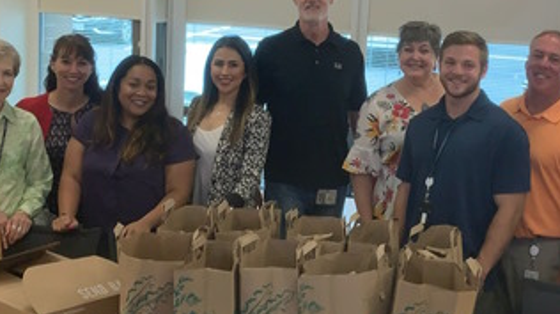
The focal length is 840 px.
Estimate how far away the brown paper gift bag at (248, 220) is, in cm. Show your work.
Edges: (211, 221), (280, 219)
Physical size ≈ 19.8 cm
Apparent size = √((280 − 211)² + (221 − 219)²) = 69 px
Distance from the camera = focal length × physical size / apparent size = 840 × 19.8 / 69 = 241.0 cm
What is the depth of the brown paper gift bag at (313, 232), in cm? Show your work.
Edges: (286, 232), (346, 235)
Physical size ≈ 17.1 cm
Apparent size = √((346 − 286)² + (235 − 232)²) = 60 px
Distance from the camera = focal length × physical size / apparent size = 840 × 17.1 / 60 = 239.4 cm
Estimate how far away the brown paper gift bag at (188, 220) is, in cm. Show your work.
Edges: (156, 230), (212, 230)
Physical size ≈ 15.8 cm
Apparent size = 212 − 156 = 56 px
Distance from the camera = focal length × physical size / apparent size = 840 × 15.8 / 56 = 237.0 cm
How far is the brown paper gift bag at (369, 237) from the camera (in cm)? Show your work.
Edges: (346, 241), (397, 241)
Physical size ≈ 14.2 cm
Apparent size = 397 − 346 = 51 px
Distance from the camera = focal length × physical size / apparent size = 840 × 14.2 / 51 = 233.9 cm
